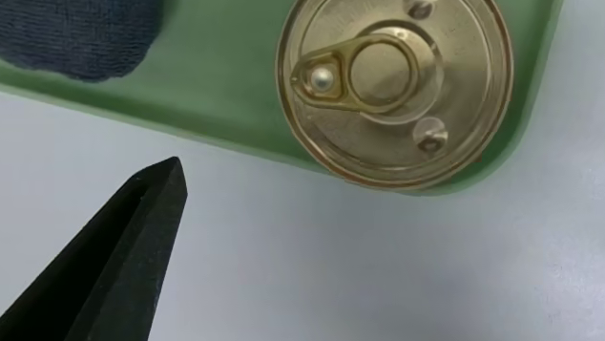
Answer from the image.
<question>How do pixel (353, 170) and pixel (313, 163) compare, which is closer to the camera?</question>
<answer>Pixel (353, 170).</answer>
<question>Is the distance from the camera to pixel (487, 295) greater than the distance to the tin located at (417, 166)?</question>
<answer>Yes.</answer>
<question>Q: distance between pixel (487, 295) and the tin located at (417, 166) (m)? No need to be exact.</question>
<answer>0.07 m.</answer>
<question>Checking: how far is pixel (348, 214) from my camera right now (m)? No need to be exact.</question>
<answer>0.22 m.</answer>
<question>Tell me if pixel (553, 243) is beyond 0.09 m from the camera.</question>
<answer>Yes.</answer>
<question>How far is pixel (348, 214) to pixel (353, 170) (m)? No need to be exact.</question>
<answer>0.04 m.</answer>
<question>I'd like the distance from the camera to pixel (585, 289). (in m) No need to be exact.</question>
<answer>0.20 m.</answer>
